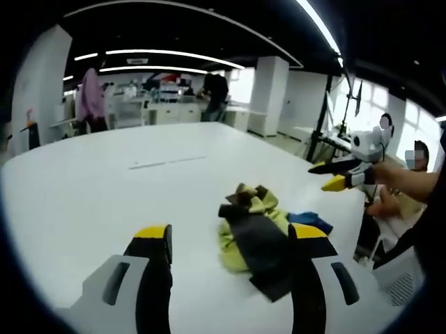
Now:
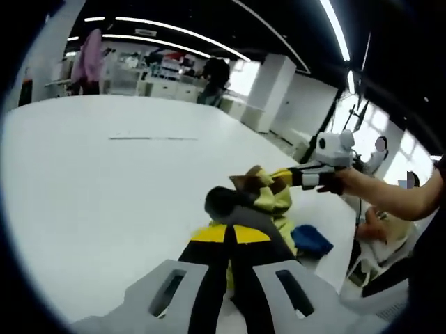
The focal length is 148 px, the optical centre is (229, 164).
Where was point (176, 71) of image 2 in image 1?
[175, 92]
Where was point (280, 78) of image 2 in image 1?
[276, 79]
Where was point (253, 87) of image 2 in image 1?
[252, 93]
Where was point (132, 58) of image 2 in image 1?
[129, 87]
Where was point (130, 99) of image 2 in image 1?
[138, 130]
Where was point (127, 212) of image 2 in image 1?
[158, 222]
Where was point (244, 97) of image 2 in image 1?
[246, 105]
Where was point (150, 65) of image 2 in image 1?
[149, 91]
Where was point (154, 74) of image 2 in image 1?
[155, 99]
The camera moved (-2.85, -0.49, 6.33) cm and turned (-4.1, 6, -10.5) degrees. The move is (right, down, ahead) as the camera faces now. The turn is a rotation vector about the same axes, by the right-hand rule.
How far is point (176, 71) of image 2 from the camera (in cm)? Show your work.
In image 1: (175, 92)
Lens distortion: too large to triangulate
Depth by eye ≈ 421.7 cm
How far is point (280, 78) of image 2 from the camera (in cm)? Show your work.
In image 1: (276, 79)
Lens distortion: too large to triangulate
Depth by eye ≈ 363.5 cm
